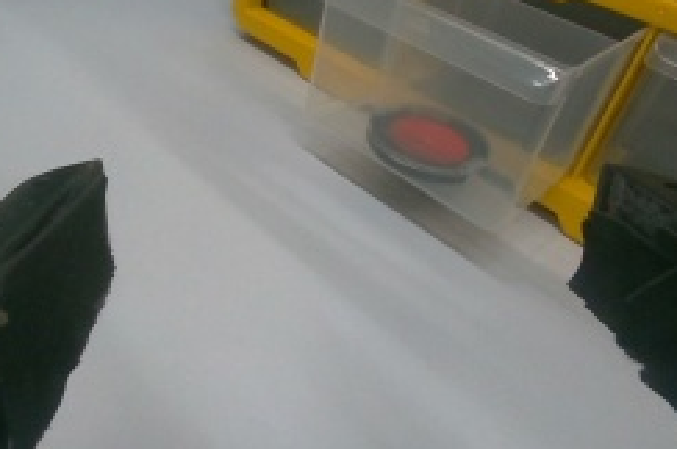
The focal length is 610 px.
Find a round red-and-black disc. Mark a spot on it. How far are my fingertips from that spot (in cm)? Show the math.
Where the fingertips would meet: at (332, 197), depth ~ 11.2 cm
Round red-and-black disc: at (417, 139), depth ~ 26.6 cm
Ahead = object depth - fingertip depth = 26.6 - 11.2 = 15.4 cm
Right of the fingertips ~ 5.0 cm
Down from the fingertips ~ -1.6 cm
Total distance = sqrt(ahead**2 + right**2 + down**2) = sqrt(15.4**2 + 5.0**2 + (-1.6)**2) = 16.3 cm
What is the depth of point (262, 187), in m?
0.298
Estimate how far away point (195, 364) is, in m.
0.207
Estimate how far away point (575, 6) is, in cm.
28.0
